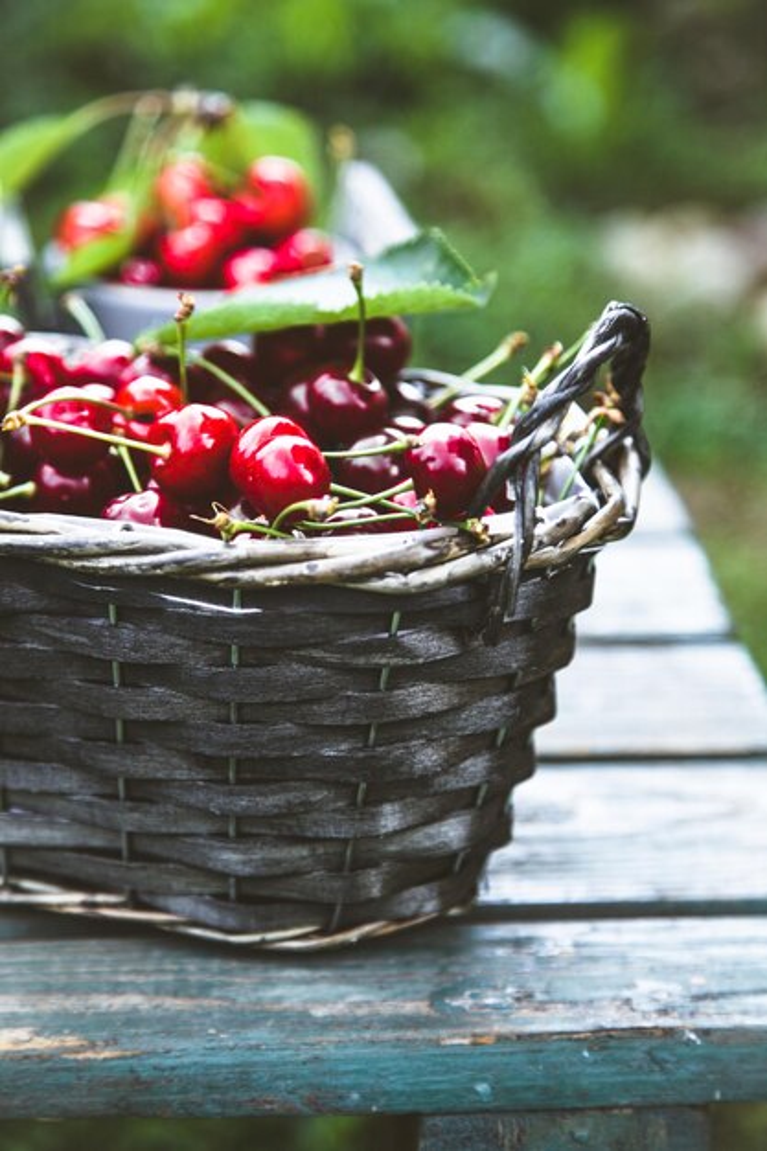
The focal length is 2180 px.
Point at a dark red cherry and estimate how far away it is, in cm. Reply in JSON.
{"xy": [194, 451], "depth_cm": 55.1}
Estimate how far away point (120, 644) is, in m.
0.539
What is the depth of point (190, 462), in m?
0.552
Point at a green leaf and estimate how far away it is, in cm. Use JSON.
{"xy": [337, 300], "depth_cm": 59.5}
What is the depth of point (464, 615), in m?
0.537
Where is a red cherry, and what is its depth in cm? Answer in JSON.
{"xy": [284, 475], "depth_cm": 53.3}
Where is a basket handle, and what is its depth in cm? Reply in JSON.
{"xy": [543, 427], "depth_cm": 52.4}
